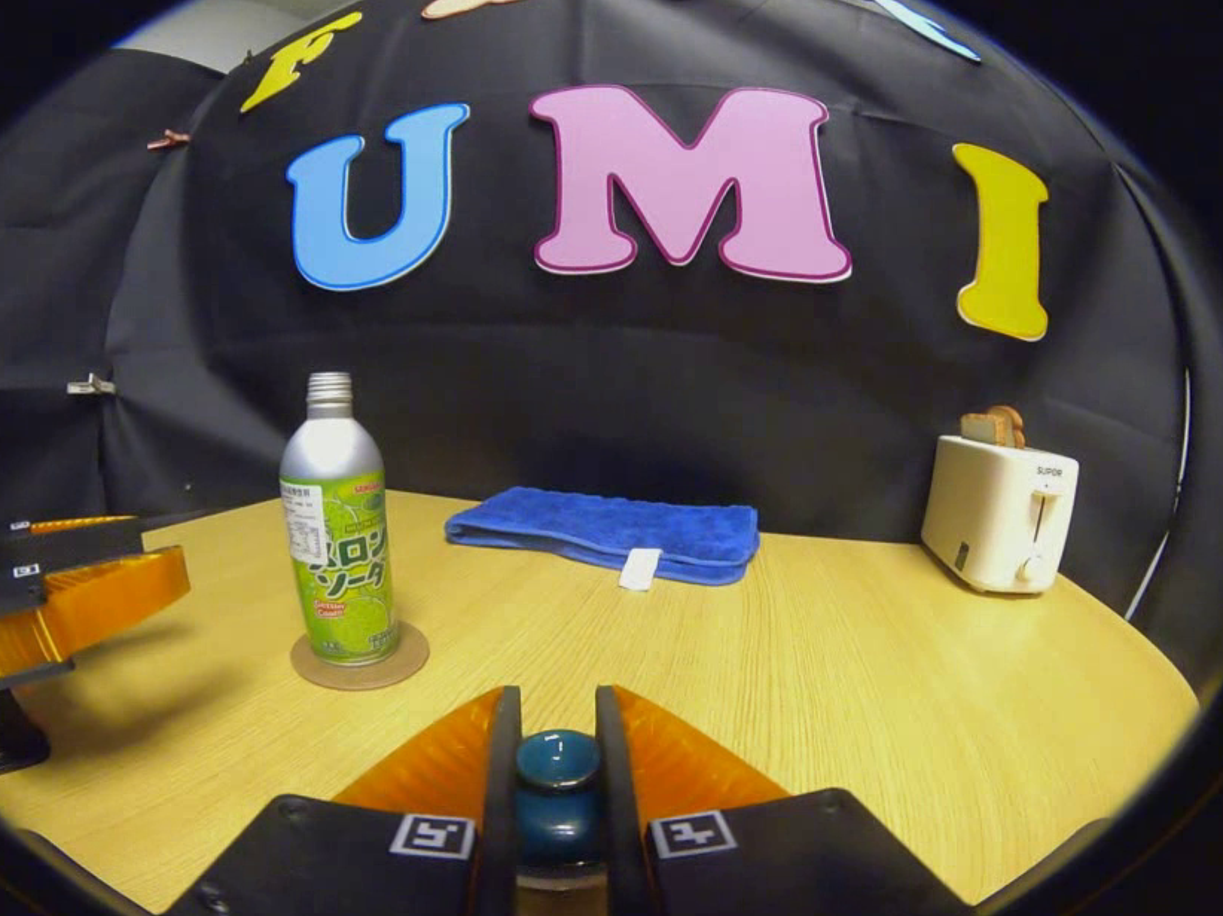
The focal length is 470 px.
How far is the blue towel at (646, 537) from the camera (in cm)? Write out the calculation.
True span ≈ 36.0 cm
Opposite edges: (449, 521), (756, 547)
Span in pixels = √((756 − 449)² + (547 − 521)²) = 308 px
Depth = focal length × true span / span in pixels = 470 × 36.0 / 308 = 54.9 cm
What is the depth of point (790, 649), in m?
0.310
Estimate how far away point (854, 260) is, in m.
0.413
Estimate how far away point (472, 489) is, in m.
0.717
